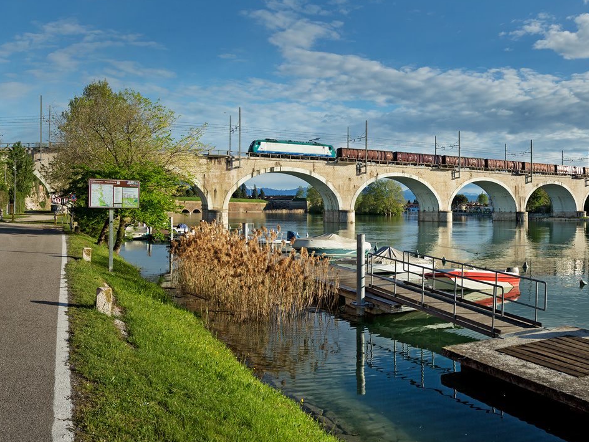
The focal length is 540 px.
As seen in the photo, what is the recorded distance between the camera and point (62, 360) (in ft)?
20.2

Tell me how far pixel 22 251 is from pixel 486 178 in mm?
71651

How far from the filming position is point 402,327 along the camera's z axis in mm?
14028

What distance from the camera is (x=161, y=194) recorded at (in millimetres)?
22323

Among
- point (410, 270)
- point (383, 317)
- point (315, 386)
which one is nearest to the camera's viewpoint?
point (315, 386)

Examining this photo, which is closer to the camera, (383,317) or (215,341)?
(215,341)

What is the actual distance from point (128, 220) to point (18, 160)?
33.6 meters

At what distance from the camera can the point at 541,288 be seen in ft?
70.8

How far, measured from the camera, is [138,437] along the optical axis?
4.40 metres

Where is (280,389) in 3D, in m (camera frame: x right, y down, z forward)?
(-0.27, 2.71, 8.87)

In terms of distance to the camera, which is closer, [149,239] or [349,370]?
[349,370]

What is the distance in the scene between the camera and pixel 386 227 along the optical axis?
65472mm

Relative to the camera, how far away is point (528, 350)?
9.91 meters

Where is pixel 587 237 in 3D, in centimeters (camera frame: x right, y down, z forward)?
(2540, 142, 5046)

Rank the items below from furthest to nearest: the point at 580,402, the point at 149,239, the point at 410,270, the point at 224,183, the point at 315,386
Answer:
the point at 224,183, the point at 149,239, the point at 410,270, the point at 315,386, the point at 580,402

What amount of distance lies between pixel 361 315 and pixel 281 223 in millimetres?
59840

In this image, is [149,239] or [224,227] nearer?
[224,227]

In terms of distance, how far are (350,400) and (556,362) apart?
3368mm

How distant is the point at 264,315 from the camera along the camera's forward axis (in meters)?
13.5

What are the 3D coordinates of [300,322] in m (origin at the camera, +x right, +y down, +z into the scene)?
(0.10, 2.56, 13.91)

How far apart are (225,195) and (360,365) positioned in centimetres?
4526

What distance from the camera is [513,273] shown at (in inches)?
760

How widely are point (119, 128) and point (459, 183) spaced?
185 ft
